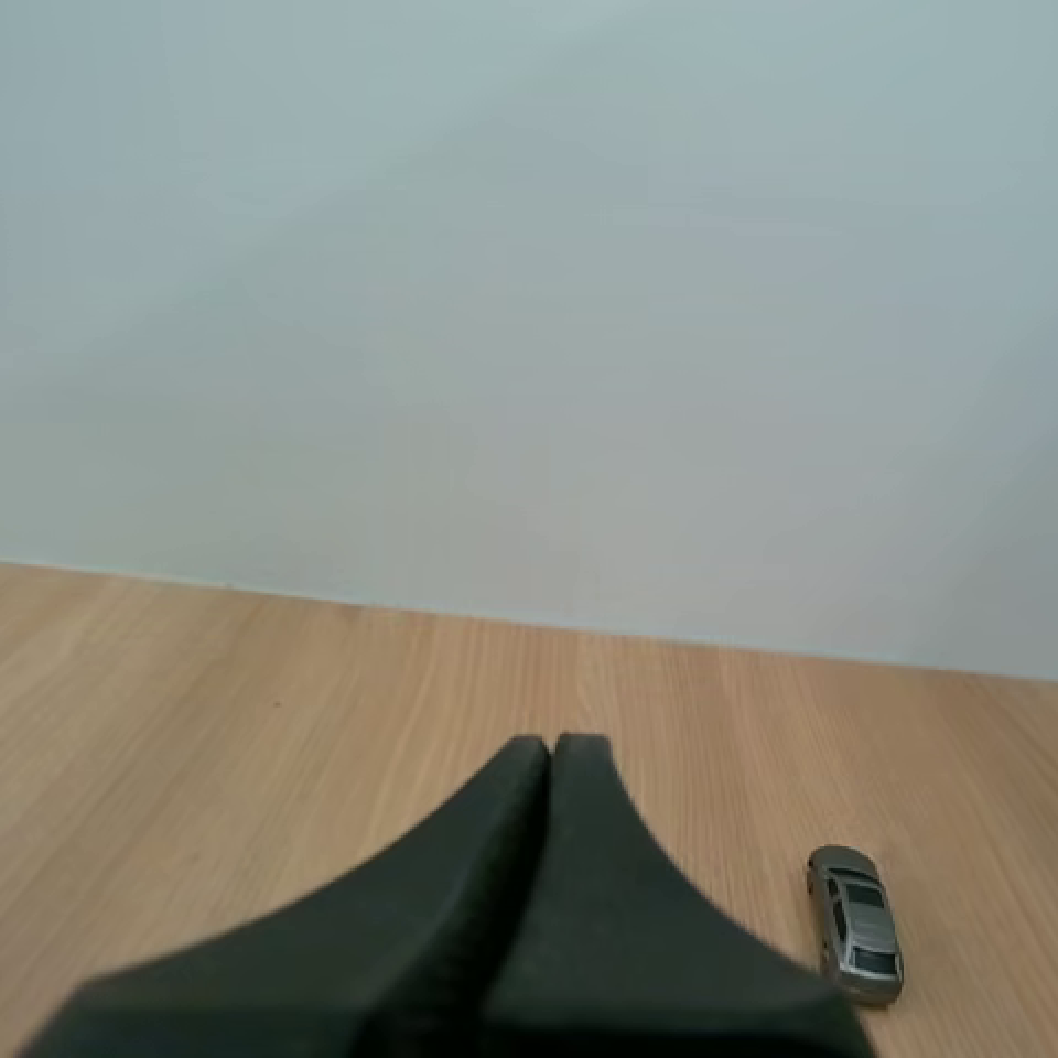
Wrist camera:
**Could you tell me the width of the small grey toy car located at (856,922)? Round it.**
Around 1 inch across.

